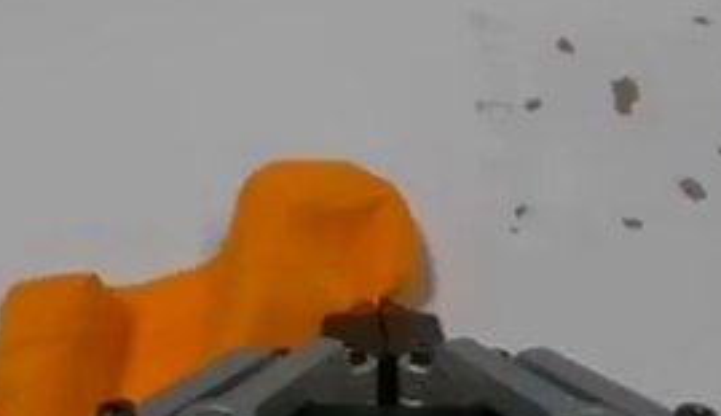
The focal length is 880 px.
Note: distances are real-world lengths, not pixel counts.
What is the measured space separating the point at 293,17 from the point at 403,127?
0.08 m

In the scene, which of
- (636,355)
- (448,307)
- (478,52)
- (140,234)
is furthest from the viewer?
(478,52)

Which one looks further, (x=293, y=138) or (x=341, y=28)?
(x=341, y=28)

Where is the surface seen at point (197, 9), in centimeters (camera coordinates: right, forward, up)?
(-6.6, 34.6, 8.0)

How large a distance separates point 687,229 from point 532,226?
0.137 ft

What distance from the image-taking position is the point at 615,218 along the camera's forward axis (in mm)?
251

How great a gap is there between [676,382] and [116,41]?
0.24m

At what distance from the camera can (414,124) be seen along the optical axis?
0.940 feet

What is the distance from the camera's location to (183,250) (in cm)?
26.4

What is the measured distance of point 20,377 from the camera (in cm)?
24.5

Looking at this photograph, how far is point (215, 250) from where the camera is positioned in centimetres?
26.3

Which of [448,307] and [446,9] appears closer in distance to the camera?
[448,307]

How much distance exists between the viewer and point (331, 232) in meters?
0.26

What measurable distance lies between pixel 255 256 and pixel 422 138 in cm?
6.8

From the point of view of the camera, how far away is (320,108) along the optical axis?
11.71 inches

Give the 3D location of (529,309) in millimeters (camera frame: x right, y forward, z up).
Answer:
(44, 236, -26)

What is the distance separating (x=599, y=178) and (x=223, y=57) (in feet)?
0.47

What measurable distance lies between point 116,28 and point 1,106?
0.06 m

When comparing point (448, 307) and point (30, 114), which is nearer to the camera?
point (448, 307)

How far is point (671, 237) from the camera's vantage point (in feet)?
0.80

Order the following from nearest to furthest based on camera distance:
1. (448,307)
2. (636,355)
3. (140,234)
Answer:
(636,355) < (448,307) < (140,234)

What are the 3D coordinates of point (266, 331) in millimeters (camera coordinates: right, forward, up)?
(-26, 249, -34)

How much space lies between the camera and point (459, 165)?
10.71 inches
